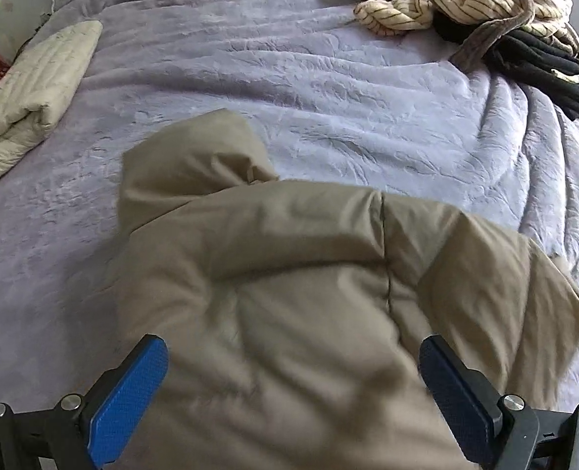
What distance separates the lilac bedspread @ (290,75) from the camera in inches? Reply in plain English.
Answer: 15.3 inches or so.
Depth of the spot at pixel (405,20) minus depth of the spot @ (290,287) in inches? Reply in plain English.
Answer: About 11.3 inches further away.
how about the spot at pixel (437,111), is it farther than 6.9 inches from the camera
Yes or no?
Answer: yes
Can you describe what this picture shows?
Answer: A gripper with two blue-padded black fingers is held over a rumpled, shiny olive-brown fabric on a pale greyish-purple cover, with cream and black items at the top corners.
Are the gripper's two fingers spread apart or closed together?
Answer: They are spread wide apart.
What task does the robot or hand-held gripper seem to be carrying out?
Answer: It seems to be handling or arranging a piece of fabric, perhaps folding it.
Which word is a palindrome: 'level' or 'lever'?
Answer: The word 'level' is a palindrome.
